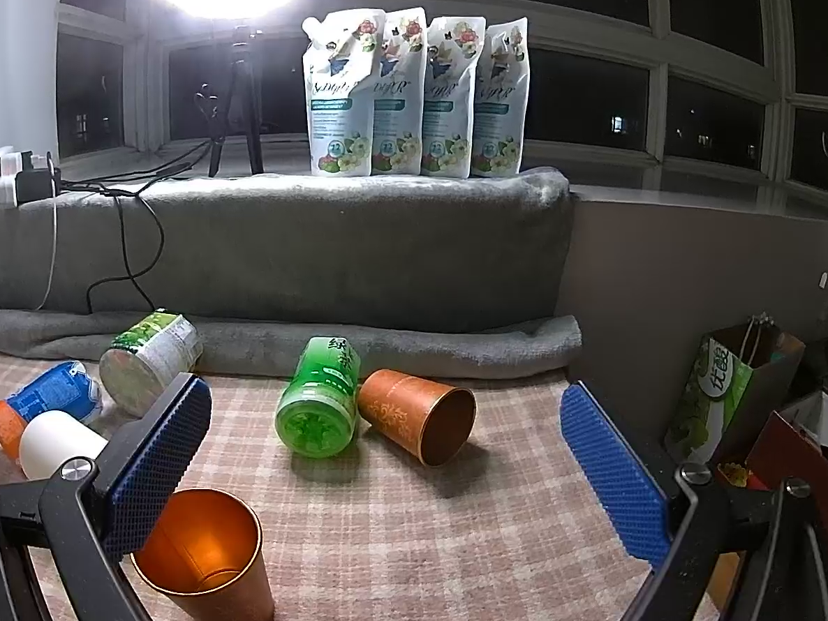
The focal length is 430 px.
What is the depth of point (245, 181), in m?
0.45
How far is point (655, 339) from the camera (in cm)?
50.8
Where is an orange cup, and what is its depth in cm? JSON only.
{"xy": [204, 565], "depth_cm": 20.0}
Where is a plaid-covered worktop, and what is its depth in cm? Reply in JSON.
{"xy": [450, 551], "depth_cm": 24.2}
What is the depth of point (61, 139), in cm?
75.2
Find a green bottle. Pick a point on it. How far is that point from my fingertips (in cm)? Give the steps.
Where the fingertips would meet: at (386, 377), depth ≈ 12.9 cm
Green bottle: at (319, 398), depth ≈ 31.8 cm
Forward = object depth - fingertip depth = 31.8 - 12.9 = 18.9 cm
Right of the fingertips ≈ -5.0 cm
Down from the fingertips ≈ 7.1 cm
Total distance = sqrt(forward^2 + right^2 + down^2) = sqrt(18.9^2 + (-5.0)^2 + 7.1^2) = 20.8 cm
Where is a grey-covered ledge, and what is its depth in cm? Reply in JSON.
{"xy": [276, 237], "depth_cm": 44.4}
